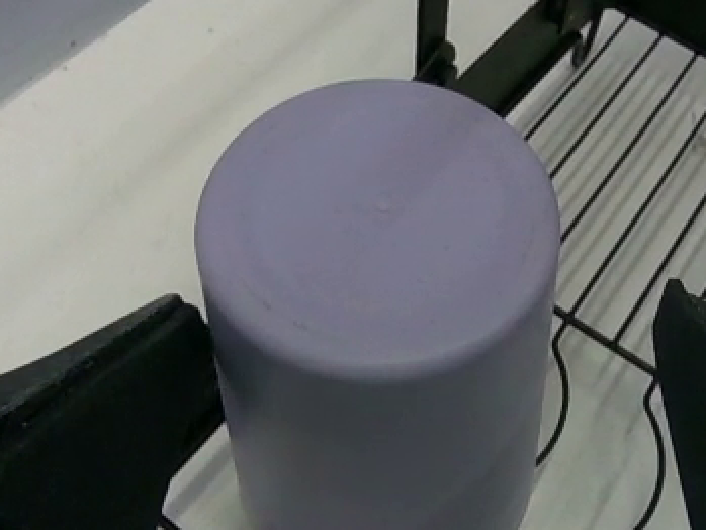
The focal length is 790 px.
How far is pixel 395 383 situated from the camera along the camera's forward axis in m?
0.114

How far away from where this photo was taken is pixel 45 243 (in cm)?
31.0

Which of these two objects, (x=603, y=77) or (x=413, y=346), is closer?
(x=413, y=346)

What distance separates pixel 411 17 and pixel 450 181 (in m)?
0.262

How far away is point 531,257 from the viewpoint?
120 millimetres

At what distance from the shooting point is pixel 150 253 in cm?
30.6

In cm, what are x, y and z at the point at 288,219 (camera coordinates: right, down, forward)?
(-1.0, -0.7, 12.5)

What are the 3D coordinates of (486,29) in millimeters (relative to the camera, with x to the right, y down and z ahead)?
(63, -111, 363)

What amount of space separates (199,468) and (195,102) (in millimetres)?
164

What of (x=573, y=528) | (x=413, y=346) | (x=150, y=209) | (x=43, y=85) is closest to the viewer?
(x=413, y=346)

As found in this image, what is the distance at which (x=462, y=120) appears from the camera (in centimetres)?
13.4

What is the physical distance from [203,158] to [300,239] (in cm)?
21.5

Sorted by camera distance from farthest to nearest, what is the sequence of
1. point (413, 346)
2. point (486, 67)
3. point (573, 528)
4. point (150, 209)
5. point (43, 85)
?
point (43, 85) > point (150, 209) > point (486, 67) > point (573, 528) > point (413, 346)

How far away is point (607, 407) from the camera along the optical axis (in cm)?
25.3

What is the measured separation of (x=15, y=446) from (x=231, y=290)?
3.7cm

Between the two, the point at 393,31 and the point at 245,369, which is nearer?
the point at 245,369

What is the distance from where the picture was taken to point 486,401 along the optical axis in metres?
0.125

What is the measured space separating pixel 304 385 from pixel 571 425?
0.157m

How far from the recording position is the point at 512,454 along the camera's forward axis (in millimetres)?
156

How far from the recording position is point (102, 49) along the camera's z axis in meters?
0.361

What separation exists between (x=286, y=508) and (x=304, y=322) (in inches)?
2.27

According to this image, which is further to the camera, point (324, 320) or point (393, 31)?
point (393, 31)

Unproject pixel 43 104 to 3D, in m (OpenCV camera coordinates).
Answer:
(-0.128, -0.068, 0.345)
